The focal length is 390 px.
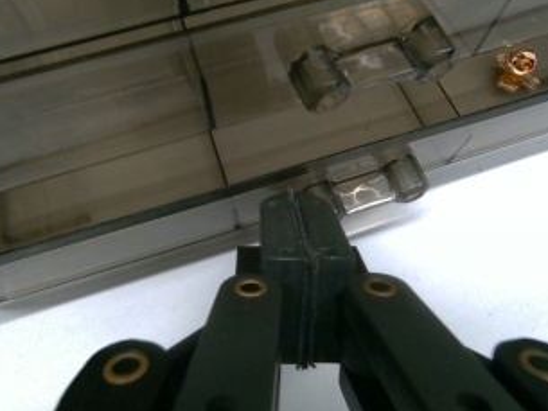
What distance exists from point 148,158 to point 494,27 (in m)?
0.11

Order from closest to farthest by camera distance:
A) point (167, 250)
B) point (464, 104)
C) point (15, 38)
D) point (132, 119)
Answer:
1. point (15, 38)
2. point (132, 119)
3. point (167, 250)
4. point (464, 104)

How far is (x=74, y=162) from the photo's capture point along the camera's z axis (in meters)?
0.09

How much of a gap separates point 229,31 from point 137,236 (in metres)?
0.05

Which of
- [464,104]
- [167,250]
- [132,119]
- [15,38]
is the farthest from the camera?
[464,104]

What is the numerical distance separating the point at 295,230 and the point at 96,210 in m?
0.07

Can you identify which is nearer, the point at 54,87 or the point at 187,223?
the point at 54,87

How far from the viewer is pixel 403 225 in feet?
0.42

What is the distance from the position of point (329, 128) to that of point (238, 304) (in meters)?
0.09

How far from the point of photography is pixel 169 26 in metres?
0.07

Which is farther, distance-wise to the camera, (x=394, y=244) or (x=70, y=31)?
(x=394, y=244)

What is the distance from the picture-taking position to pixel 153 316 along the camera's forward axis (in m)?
0.12

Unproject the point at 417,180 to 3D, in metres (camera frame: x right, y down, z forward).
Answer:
(0.035, -0.006, 0.098)

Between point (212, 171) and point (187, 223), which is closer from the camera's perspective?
point (187, 223)

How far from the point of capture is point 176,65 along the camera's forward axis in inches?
2.86

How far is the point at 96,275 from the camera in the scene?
4.66 inches

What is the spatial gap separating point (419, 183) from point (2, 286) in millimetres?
104

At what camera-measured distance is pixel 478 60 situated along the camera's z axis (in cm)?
14.4

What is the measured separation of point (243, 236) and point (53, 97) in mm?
60

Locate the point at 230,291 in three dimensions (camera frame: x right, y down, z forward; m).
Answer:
(-0.007, 0.015, 0.066)

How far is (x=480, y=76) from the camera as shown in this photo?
5.61 inches

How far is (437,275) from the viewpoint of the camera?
0.404 ft

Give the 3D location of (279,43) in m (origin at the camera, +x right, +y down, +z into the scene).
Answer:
(0.001, -0.032, 0.077)
